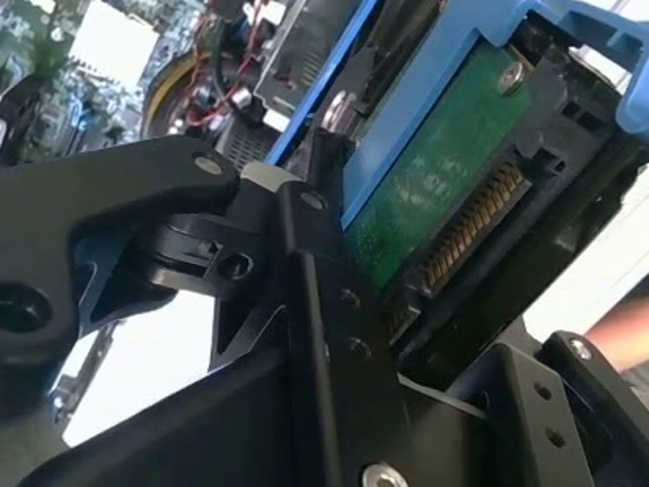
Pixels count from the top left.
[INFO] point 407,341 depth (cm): 11.5
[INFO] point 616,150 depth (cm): 8.9
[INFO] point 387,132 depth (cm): 13.5
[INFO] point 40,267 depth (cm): 7.4
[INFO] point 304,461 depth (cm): 7.1
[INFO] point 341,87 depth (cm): 18.4
